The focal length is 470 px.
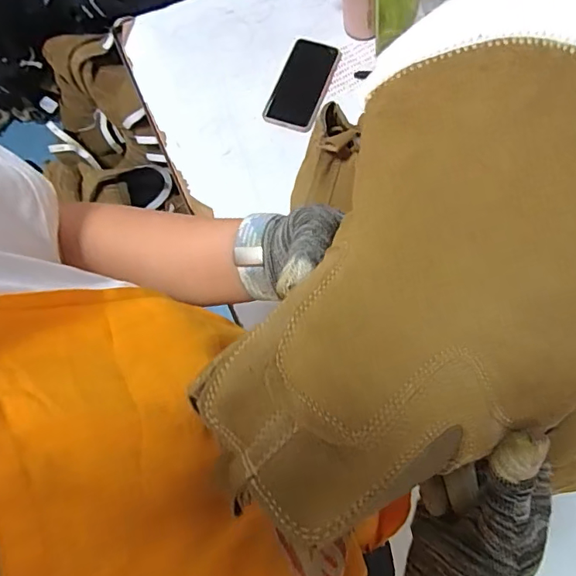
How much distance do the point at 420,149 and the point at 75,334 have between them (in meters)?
0.181

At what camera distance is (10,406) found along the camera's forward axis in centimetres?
20.4

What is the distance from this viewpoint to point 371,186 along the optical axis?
0.214 metres

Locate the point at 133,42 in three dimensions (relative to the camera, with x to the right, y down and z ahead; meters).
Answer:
(-0.244, -0.417, 0.896)

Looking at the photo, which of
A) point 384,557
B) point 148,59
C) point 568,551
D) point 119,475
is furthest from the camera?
point 148,59

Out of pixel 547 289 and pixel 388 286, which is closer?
pixel 547 289

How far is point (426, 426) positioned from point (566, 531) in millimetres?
555

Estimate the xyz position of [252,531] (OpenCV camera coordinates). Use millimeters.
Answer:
(-14, 124, 247)

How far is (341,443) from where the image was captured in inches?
7.06

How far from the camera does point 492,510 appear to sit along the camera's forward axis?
0.714 ft

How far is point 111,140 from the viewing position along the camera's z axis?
1651 mm

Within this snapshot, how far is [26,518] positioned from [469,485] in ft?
0.674

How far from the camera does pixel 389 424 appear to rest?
0.185 m

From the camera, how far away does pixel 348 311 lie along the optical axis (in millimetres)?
205

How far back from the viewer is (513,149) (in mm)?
184

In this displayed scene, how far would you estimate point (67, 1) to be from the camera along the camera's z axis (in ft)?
5.099

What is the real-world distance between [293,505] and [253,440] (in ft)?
0.112

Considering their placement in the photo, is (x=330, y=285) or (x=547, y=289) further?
(x=330, y=285)

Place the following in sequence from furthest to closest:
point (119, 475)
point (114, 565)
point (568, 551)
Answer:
point (568, 551) → point (119, 475) → point (114, 565)

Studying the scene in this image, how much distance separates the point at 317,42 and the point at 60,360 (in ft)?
2.469

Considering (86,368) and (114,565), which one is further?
(86,368)

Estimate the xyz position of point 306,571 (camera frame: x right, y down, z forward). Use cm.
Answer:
(1.3, 15.7, 26.1)

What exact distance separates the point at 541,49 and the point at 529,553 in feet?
0.791
